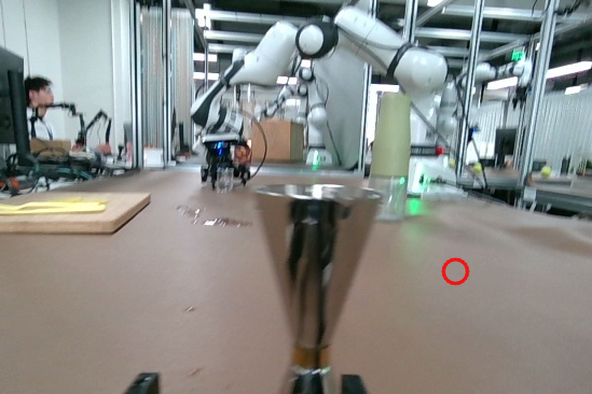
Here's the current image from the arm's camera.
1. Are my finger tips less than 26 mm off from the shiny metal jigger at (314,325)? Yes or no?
no
